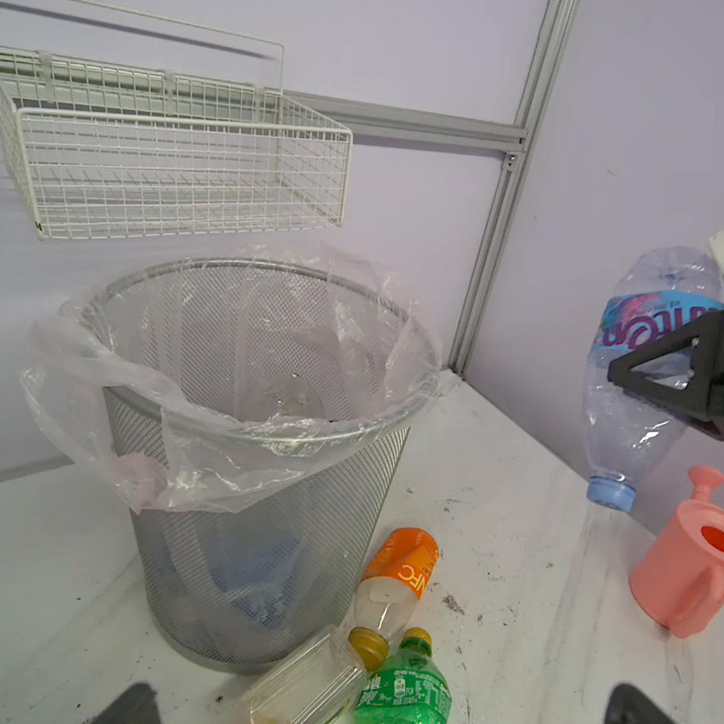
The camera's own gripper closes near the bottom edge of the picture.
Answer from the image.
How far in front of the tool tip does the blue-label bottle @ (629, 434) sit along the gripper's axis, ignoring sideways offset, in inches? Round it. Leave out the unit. 11
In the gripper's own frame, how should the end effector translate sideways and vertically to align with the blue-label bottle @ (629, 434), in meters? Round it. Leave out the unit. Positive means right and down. (0.18, 0.09)
